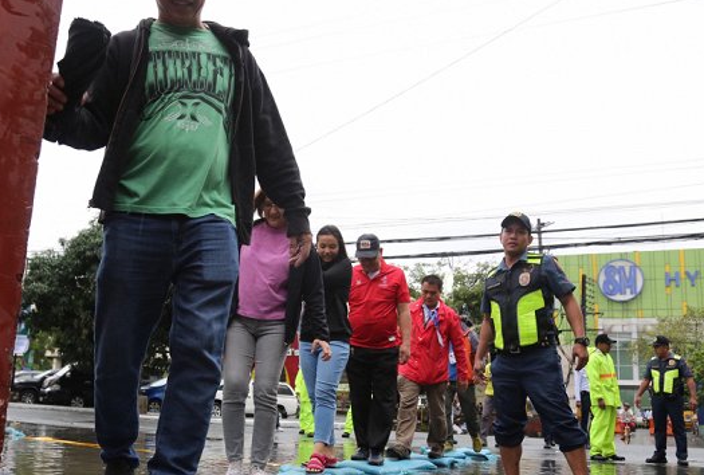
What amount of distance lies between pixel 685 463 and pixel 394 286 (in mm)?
5849

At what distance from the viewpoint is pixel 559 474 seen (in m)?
7.46

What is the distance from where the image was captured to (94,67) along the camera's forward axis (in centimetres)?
256

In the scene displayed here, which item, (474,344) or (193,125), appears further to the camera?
(474,344)

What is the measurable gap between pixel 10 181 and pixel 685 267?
52.7m

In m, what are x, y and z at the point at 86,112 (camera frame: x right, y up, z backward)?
(-0.93, 0.44, -2.66)

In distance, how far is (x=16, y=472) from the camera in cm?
478

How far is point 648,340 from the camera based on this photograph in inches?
1709

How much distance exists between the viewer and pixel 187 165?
2.62 meters

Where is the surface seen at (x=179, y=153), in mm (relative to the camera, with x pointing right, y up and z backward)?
(-594, 288, -2610)

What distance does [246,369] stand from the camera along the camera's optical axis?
461cm

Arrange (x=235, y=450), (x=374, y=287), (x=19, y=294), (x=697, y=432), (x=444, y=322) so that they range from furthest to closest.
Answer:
(x=697, y=432), (x=444, y=322), (x=374, y=287), (x=235, y=450), (x=19, y=294)

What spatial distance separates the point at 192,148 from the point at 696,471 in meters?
8.26

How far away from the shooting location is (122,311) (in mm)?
2554

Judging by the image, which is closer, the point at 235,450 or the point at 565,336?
the point at 235,450

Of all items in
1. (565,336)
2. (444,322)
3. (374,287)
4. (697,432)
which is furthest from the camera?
(565,336)

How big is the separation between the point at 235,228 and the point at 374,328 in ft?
13.3

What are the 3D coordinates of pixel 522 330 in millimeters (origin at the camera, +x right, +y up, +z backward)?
(1078, -593, -4927)

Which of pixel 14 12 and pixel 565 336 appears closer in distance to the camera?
pixel 14 12

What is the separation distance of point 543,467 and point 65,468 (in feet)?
16.9

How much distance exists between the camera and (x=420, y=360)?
7.94 m

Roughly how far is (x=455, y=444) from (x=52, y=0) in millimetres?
9776

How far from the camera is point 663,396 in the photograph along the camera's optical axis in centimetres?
1140
